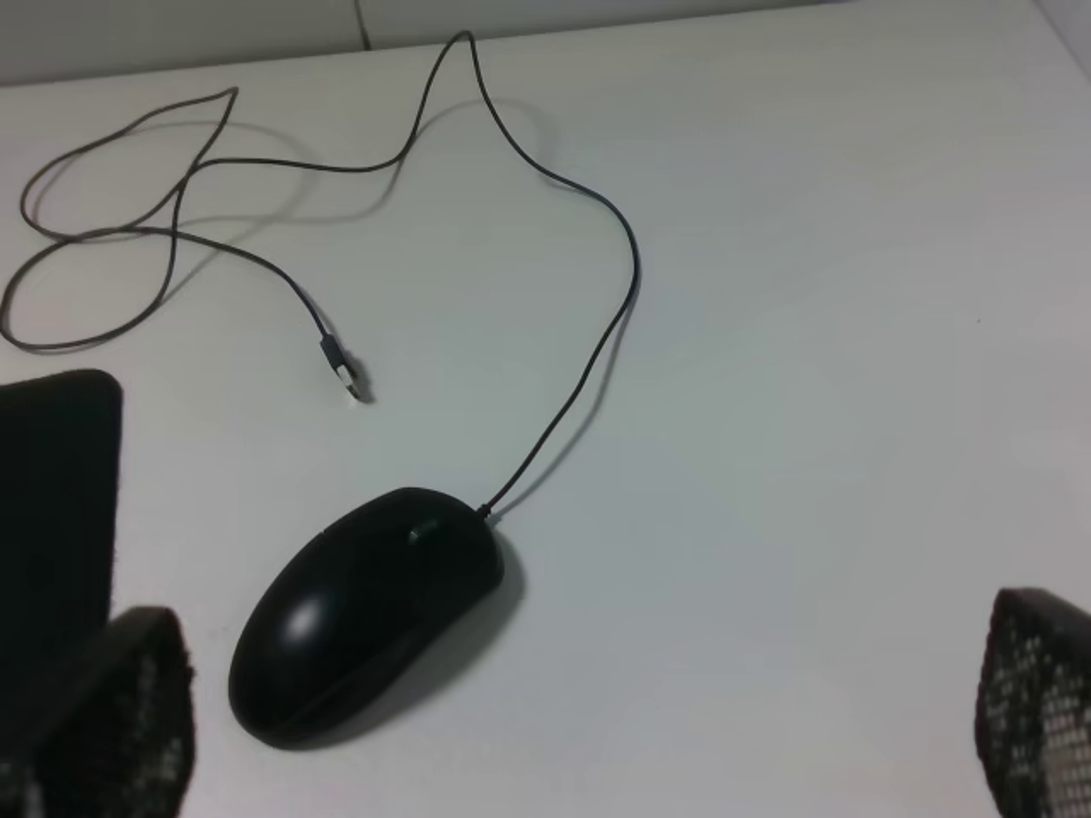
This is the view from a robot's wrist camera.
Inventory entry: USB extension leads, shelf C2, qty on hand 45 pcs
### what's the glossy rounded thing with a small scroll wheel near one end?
It's a computer mouse.

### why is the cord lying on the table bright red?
It isn't red, the cord is black.

### How wide is the mouse located at (369, 614), so I know how far to open the claw? (in centimeters)
5.8 centimetres

### How long is the mouse located at (369, 614) please? (in centimeters)
11.2 centimetres

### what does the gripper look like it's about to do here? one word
Grasping

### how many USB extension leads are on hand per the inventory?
There are 45 pcs on hand.

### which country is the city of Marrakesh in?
Morocco

